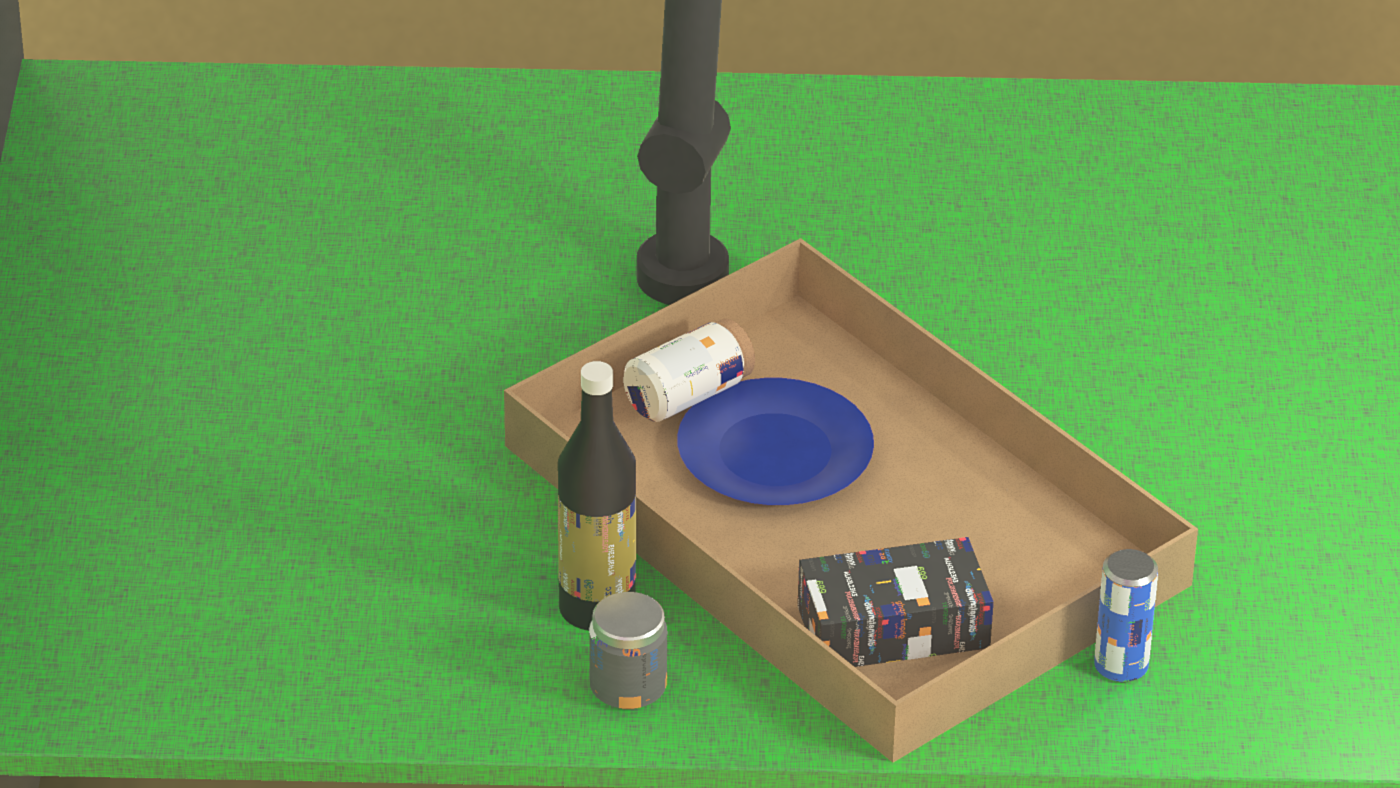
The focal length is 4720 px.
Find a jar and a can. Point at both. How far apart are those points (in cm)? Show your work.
Jar: pixel (688, 369), depth ≈ 484.0 cm
Can: pixel (1126, 615), depth ≈ 454.3 cm
Offset in the image plane ≈ 48.5 cm
Depth offset = 484.0 - 454.3 = 29.7 cm
Straight-line distance = √(offset in the image plane² + depth offset²) = √(48.5² + 29.7²) = 56.9 cm
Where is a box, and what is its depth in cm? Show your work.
Location: (897, 602)
Edge pixels: (801, 616), (989, 591)
Apparent size = √((989 - 801)² + (616 - 591)²) = 190 px
Physical size ≈ 18.6 cm
Depth = focal length · physical size / apparent size = 4720 · 18.6 / 190 = 462.1 cm
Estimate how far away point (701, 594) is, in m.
4.671
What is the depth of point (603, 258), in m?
5.107
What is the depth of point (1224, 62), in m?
6.780
